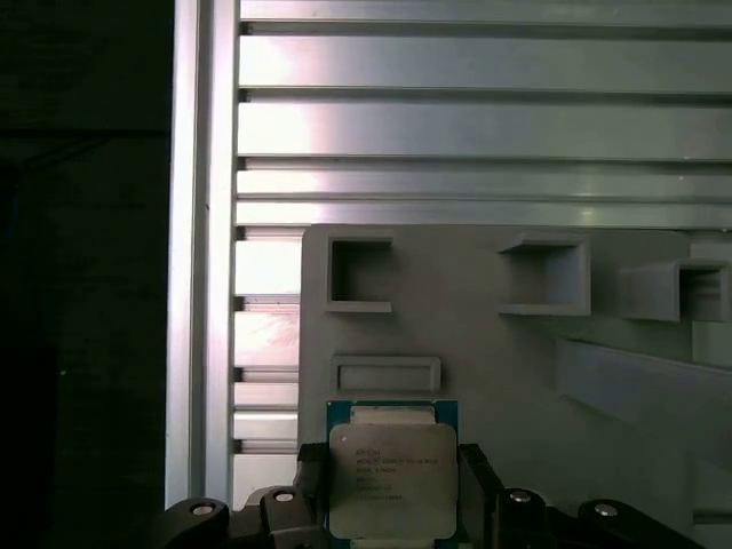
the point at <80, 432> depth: 1.05 m
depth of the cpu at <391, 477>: 0.15 m
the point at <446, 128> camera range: 0.26 m
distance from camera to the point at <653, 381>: 0.16 m
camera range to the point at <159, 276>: 1.08 m
